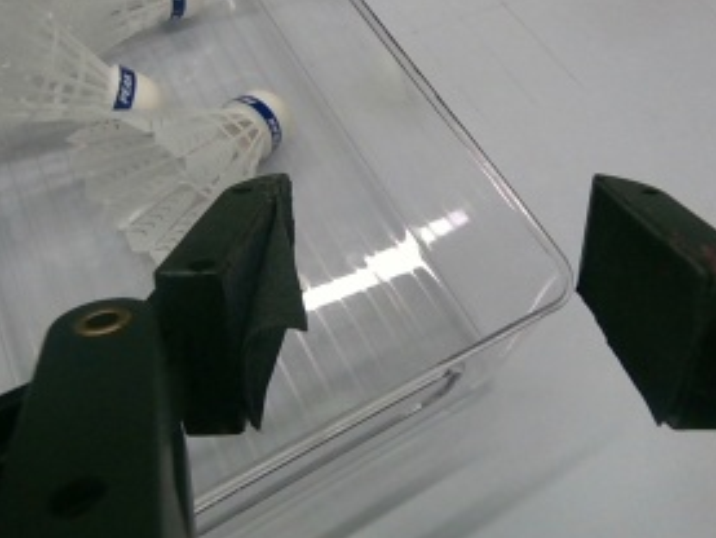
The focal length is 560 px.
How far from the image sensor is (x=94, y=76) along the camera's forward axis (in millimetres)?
217

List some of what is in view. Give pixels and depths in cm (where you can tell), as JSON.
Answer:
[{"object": "shuttlecocks", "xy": [184, 148], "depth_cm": 18.0}, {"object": "clear tray", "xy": [510, 221]}]

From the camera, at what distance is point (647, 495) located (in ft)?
0.628

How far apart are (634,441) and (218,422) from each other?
17.3cm

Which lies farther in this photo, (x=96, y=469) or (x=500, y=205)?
(x=500, y=205)

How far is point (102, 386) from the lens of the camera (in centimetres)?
6.7

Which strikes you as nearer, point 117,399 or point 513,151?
point 117,399

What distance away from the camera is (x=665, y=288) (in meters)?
0.082

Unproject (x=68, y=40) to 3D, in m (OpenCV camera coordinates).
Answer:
(-0.104, -0.083, 0.210)

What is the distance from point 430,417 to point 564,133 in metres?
0.156

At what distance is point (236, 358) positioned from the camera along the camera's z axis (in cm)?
8.4

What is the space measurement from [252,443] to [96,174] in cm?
11.3

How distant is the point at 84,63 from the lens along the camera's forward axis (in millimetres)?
213

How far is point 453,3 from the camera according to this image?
30.7 cm

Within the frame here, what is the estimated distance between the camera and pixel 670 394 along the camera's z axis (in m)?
0.081

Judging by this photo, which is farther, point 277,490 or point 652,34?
point 652,34

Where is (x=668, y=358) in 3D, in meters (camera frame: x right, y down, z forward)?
(0.048, 0.014, 0.082)

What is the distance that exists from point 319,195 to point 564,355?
121mm
